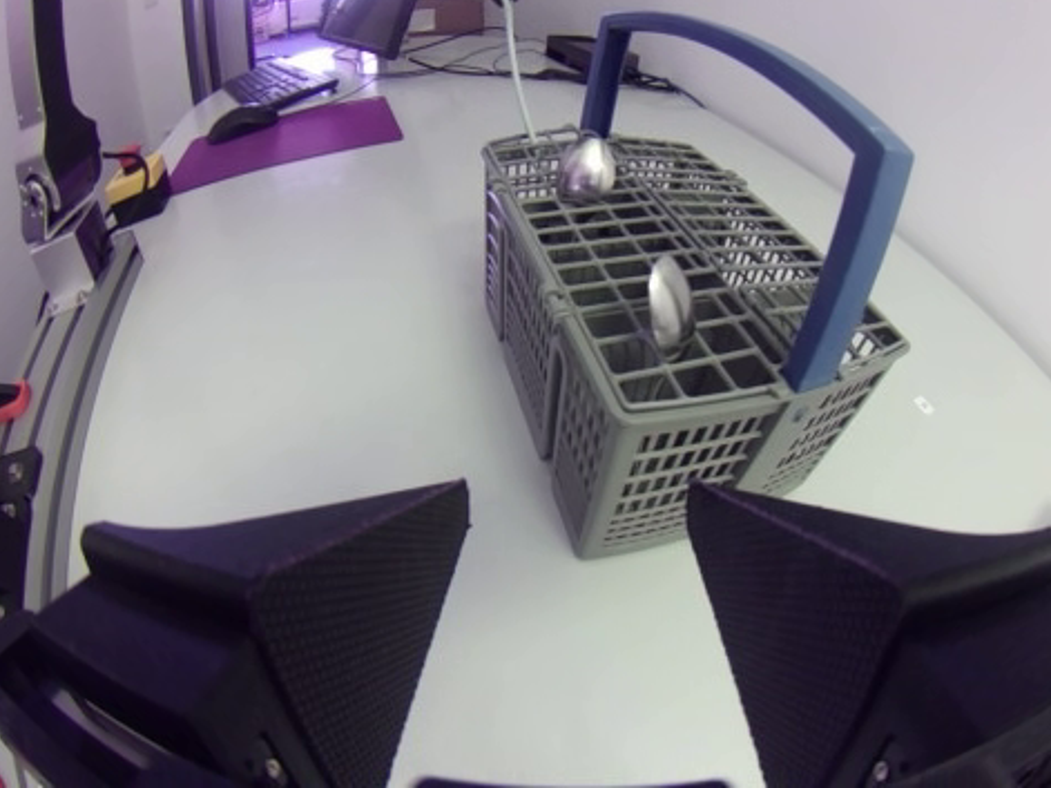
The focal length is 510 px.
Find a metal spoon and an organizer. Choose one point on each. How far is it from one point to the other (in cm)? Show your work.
Metal spoon: pixel (587, 159), depth ~ 22.9 cm
Organizer: pixel (730, 411), depth ~ 16.4 cm
Difference in the image plane ~ 12.2 cm
Depth difference = 22.9 - 16.4 = 6.5 cm
Total distance = sqrt(difference in the image plane**2 + depth difference**2) = sqrt(12.2**2 + 6.5**2) = 13.8 cm
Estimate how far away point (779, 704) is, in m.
0.064
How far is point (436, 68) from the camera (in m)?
0.893
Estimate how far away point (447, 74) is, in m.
0.870
